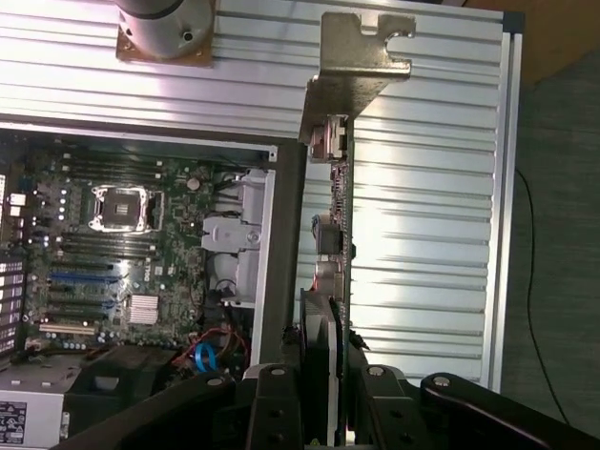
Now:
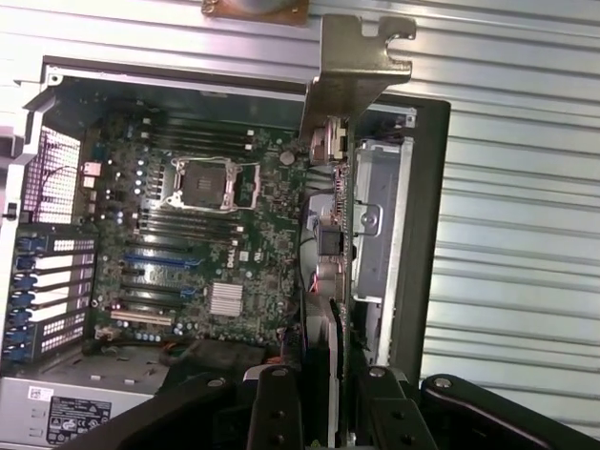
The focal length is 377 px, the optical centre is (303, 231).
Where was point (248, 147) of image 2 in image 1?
[158, 176]
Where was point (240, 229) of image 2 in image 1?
[153, 247]
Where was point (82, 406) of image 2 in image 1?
[1, 407]
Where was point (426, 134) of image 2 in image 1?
[286, 167]
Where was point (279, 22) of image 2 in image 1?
[186, 64]
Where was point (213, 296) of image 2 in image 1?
[132, 307]
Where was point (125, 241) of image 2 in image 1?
[51, 262]
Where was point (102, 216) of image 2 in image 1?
[29, 241]
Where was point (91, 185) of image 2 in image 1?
[17, 214]
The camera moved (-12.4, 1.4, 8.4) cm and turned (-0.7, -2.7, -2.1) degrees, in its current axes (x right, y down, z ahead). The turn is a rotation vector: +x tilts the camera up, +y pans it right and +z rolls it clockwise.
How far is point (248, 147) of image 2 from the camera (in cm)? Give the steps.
Match in image 1: (158, 176)
Lens distortion: small
Corrected for the turn = (158, 176) rotated by (0.7, 2.7, 2.1) degrees = (180, 167)
Parallax in x = 180 − 248 = -68 px
Pixels from centre = 180 − 303 = -123 px
Depth = (focal length × move right − pixels from centre × move ahead) / parallax = (377 × (-12.4) − (-123) × 8.4) / (-68) = (-4674.8 − (-1033.2)) / (-68) = -3641.6 / (-68) = 53.6 cm
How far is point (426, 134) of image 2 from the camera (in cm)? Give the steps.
Match in image 1: (286, 167)
Lens distortion: small
Corrected for the turn = (286, 167) rotated by (0.7, 2.7, 2.1) degrees = (306, 162)
Parallax in x = 306 − 426 = -120 px
Pixels from centre = 306 − 303 = 3 px
Depth = (focal length × move right − pixels from centre × move ahead) / parallax = (377 × (-12.4) − 3 × 8.4) / (-120) = (-4674.8 − 25.2) / (-120) = -4700 / (-120) = 39.2 cm
